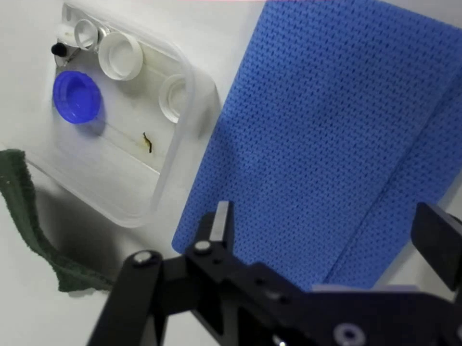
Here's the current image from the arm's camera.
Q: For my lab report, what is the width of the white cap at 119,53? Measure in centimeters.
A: 3.3 centimeters
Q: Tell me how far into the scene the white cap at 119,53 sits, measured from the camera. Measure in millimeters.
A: 250 millimeters
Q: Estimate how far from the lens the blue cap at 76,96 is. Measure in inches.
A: 10.8 inches
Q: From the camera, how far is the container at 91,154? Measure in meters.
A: 0.294 meters
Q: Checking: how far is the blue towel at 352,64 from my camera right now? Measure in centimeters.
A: 18.6 centimeters
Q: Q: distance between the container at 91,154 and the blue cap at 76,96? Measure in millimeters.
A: 48 millimeters
